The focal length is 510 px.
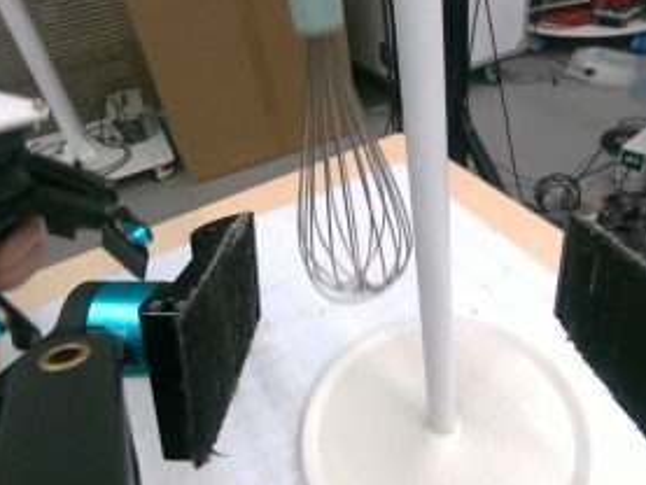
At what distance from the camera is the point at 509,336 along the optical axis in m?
0.411

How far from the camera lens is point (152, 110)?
7.676 feet

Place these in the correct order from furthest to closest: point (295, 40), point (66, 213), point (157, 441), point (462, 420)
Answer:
point (295, 40) > point (157, 441) > point (462, 420) > point (66, 213)

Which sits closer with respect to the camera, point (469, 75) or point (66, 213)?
point (66, 213)

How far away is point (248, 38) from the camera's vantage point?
69.94 inches

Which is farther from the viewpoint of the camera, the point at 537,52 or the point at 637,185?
the point at 537,52

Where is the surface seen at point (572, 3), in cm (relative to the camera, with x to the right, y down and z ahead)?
(128.3, -123.0, 247.9)

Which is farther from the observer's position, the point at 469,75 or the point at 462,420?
the point at 469,75

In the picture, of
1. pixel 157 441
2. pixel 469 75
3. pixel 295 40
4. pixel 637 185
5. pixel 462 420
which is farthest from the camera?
pixel 469 75

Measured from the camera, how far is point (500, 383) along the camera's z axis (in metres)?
0.380

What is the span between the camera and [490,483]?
32.5 centimetres

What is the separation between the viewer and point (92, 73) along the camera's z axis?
2.299 m

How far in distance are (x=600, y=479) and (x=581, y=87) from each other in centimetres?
231.4

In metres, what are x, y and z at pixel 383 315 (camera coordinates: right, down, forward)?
(0.057, 0.068, 0.473)

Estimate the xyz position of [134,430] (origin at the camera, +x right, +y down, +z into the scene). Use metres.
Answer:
(-0.153, 0.152, 0.425)

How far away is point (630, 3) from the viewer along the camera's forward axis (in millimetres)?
2359

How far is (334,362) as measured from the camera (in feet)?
1.407

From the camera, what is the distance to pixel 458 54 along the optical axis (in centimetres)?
140.7

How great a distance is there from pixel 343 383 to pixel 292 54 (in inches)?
65.83

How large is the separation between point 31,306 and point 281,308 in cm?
30.0

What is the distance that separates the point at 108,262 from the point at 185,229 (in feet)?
0.326

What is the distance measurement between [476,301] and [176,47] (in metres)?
1.574

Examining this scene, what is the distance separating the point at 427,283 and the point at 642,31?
2779 mm
